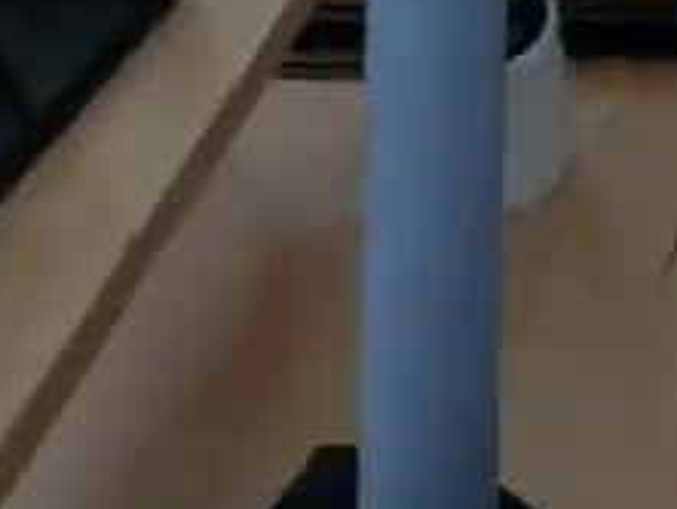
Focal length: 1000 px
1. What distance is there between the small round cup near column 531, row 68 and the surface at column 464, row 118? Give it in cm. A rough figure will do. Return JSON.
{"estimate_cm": 32}
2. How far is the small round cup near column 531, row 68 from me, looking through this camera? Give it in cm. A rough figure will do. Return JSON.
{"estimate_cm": 38}
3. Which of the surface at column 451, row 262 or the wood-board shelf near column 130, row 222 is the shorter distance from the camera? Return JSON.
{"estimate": "surface at column 451, row 262"}
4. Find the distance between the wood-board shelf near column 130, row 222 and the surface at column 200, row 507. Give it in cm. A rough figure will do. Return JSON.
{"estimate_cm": 15}
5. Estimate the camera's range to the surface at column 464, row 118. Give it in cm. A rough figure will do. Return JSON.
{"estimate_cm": 8}
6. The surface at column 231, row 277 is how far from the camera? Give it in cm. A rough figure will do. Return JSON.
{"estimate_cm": 45}
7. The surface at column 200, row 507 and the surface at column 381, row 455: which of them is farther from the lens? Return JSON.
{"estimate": "surface at column 200, row 507"}
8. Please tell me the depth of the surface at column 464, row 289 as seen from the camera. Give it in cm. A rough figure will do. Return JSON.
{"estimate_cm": 8}
